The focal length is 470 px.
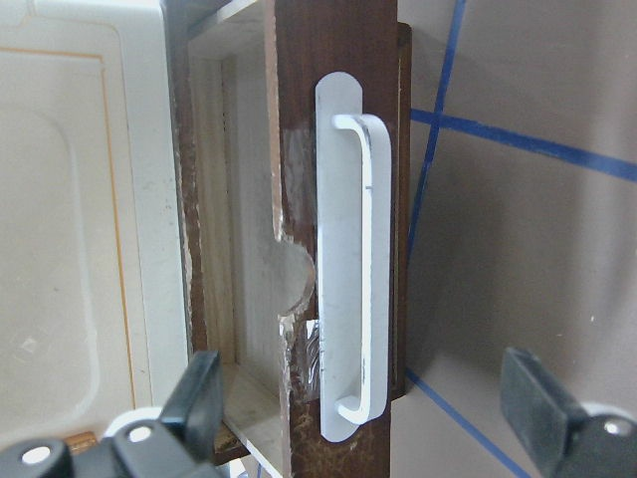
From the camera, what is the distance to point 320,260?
246 millimetres

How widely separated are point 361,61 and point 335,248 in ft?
0.324

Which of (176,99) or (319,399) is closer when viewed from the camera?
(319,399)

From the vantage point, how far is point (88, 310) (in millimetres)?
300

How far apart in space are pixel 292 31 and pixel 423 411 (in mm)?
369

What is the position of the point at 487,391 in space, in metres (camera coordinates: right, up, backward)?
(0.132, -0.127, -0.381)

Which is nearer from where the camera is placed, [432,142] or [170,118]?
[170,118]

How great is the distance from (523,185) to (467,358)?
0.156 meters

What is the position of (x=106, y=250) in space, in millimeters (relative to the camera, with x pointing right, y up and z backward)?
(-142, -8, -300)

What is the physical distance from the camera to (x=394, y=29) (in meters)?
0.252

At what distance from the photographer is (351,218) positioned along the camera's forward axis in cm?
24.9

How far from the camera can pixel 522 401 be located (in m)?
0.127

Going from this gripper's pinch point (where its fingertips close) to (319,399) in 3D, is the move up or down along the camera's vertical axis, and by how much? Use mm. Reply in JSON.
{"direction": "down", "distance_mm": 54}

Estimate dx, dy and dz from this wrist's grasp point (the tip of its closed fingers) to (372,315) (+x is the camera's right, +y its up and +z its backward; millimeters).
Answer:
(12, 0, -73)

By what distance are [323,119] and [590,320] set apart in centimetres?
21.7

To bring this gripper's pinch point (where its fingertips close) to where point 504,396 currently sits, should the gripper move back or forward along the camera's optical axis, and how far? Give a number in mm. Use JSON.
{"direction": "back", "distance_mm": 19}

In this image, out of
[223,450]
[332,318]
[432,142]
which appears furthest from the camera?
[432,142]

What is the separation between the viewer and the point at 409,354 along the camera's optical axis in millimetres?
456

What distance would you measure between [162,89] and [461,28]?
0.225 metres

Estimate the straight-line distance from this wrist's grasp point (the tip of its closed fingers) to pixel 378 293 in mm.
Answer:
75

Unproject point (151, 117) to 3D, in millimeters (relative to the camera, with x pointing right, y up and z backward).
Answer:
(-113, 78, -301)

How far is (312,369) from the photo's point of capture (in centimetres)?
25.9

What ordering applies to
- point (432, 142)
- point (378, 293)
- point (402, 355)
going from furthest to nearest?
point (402, 355)
point (432, 142)
point (378, 293)

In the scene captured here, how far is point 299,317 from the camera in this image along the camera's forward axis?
0.821 feet

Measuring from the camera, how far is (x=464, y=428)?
0.407 m

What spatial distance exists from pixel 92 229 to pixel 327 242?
0.157m

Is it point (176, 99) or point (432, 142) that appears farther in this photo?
point (432, 142)
